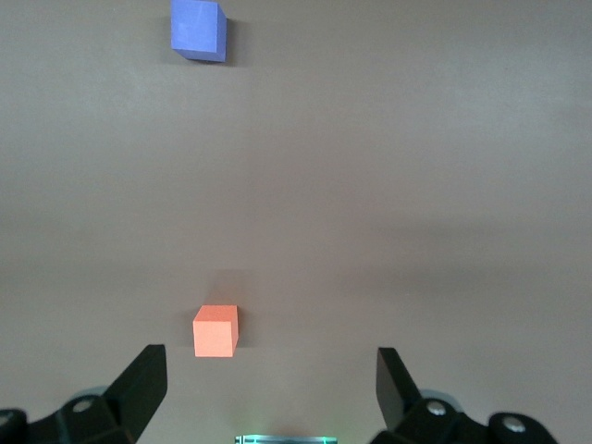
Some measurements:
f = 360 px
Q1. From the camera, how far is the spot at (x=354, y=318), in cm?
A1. 62 centimeters

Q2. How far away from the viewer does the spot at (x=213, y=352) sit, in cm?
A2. 57 centimeters

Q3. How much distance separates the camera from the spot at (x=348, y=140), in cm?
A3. 55 centimeters

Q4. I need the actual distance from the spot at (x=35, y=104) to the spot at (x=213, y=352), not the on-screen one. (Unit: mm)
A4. 466 millimeters

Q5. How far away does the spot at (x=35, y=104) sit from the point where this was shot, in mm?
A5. 535 millimeters

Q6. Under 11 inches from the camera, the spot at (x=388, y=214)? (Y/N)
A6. N

